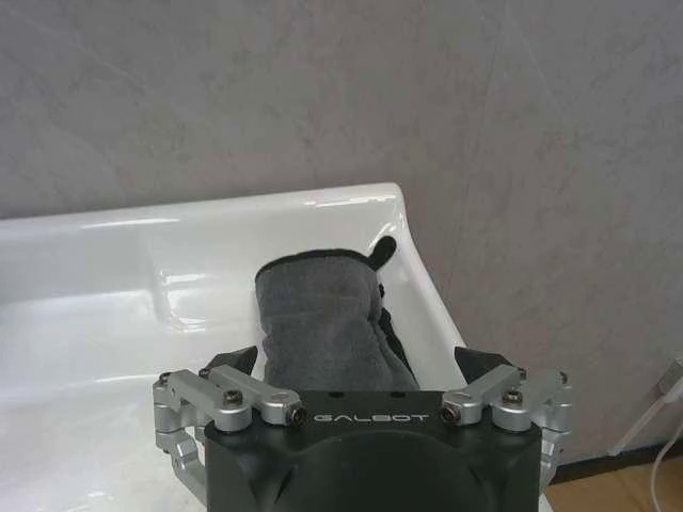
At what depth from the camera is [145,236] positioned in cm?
33.8

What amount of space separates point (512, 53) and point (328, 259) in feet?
0.743

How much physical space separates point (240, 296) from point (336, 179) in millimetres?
132

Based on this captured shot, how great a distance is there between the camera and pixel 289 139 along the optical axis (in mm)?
342

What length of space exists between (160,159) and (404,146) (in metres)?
0.205

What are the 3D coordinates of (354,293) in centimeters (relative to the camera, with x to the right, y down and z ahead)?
(1.2, 2.4, 28.6)

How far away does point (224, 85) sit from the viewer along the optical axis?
1.007 ft

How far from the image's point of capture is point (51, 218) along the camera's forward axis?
0.334m

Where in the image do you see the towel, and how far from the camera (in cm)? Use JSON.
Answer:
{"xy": [326, 320], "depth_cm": 26.8}

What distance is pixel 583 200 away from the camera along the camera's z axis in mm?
453

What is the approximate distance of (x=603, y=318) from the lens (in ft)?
1.977

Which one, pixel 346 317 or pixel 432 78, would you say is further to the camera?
pixel 432 78

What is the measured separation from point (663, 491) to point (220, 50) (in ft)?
4.013

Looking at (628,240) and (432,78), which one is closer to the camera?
(432,78)

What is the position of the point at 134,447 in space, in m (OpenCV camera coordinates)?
(-0.142, 0.133, 0.290)

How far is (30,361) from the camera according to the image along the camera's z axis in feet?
1.024

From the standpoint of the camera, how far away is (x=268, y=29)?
290mm

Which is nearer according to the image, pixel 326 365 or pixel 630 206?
pixel 326 365
